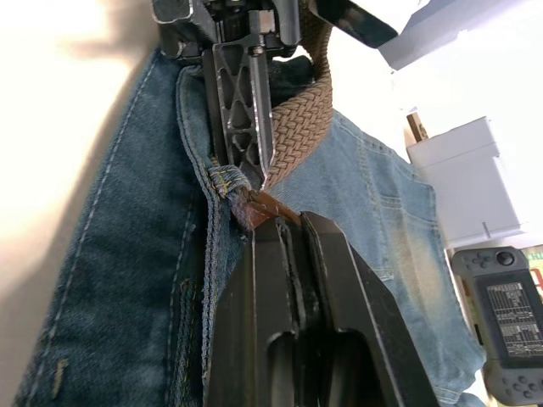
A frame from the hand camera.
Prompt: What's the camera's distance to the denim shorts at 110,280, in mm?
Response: It's roughly 108 millimetres from the lens.

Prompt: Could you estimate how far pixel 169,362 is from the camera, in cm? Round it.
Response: 11 centimetres.

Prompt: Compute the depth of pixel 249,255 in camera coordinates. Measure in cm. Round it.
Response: 7 centimetres from the camera.

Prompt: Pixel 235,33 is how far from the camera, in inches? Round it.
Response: 5 inches, roughly.

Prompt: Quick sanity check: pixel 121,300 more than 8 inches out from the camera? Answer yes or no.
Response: no

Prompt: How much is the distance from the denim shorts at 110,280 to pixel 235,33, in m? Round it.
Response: I get 0.10 metres.

